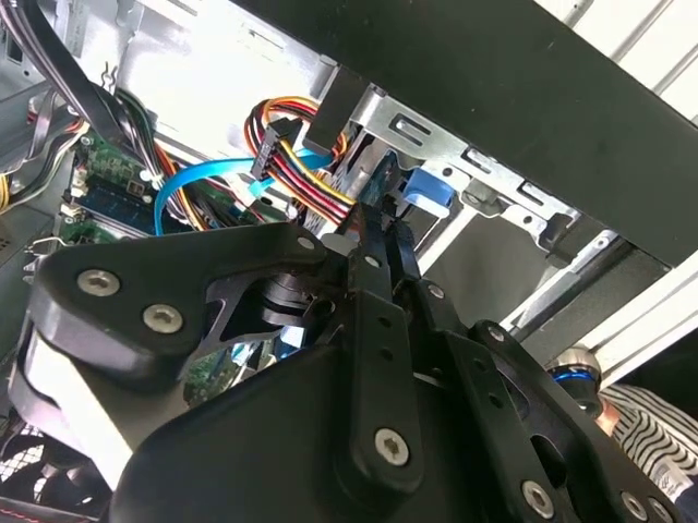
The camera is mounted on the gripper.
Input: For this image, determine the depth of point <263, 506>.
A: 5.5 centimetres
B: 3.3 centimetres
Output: A
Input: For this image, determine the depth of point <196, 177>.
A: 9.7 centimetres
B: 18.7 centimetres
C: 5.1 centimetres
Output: B
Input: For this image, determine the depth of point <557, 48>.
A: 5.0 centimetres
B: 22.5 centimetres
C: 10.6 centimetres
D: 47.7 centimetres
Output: C
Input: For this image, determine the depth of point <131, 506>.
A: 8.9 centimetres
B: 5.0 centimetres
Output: B
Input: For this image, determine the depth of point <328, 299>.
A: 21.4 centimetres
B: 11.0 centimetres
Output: B
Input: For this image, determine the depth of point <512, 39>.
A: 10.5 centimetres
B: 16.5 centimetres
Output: A
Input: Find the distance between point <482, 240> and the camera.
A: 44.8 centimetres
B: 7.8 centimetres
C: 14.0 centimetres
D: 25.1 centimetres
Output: D
